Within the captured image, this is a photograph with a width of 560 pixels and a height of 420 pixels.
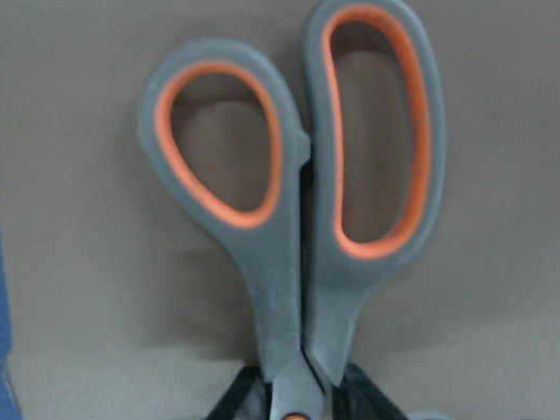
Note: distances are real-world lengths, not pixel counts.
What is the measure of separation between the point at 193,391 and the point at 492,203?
0.103 meters

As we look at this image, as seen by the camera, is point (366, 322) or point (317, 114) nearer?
point (317, 114)

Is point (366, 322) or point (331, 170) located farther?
point (366, 322)

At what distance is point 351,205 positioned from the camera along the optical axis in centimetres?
14.0

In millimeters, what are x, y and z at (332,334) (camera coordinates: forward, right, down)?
(130, 14, 33)

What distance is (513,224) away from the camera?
14.6cm

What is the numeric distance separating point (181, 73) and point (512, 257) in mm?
108

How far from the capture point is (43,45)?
12.7 centimetres

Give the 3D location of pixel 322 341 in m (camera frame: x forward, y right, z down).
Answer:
(0.130, 0.011, 0.035)

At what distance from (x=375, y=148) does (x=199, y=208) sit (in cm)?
5.1

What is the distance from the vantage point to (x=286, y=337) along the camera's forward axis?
5.04 inches

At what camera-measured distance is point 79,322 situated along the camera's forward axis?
5.53 inches

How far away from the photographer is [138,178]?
0.442 feet

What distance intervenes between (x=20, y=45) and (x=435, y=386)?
15.3 cm

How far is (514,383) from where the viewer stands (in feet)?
0.508

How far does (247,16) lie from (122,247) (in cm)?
7.1

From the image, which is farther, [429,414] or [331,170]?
[429,414]

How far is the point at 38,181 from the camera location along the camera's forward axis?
0.133 meters

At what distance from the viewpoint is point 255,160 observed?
0.128 metres

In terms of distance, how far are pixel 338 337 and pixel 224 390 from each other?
4.2 centimetres

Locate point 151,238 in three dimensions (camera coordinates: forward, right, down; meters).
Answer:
(0.138, -0.036, 0.008)
